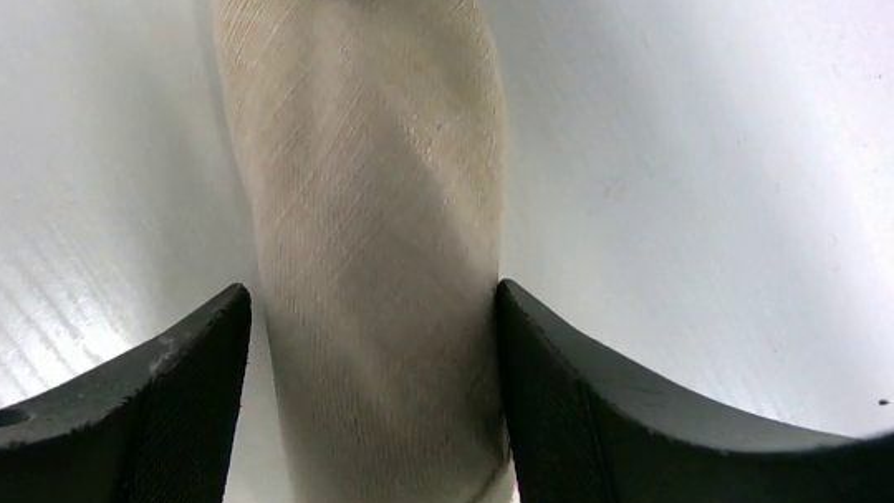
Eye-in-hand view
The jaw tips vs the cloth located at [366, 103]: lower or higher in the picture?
Lower.
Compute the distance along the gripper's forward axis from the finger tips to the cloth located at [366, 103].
1.7 cm.
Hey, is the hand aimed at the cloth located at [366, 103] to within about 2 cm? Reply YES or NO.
NO.
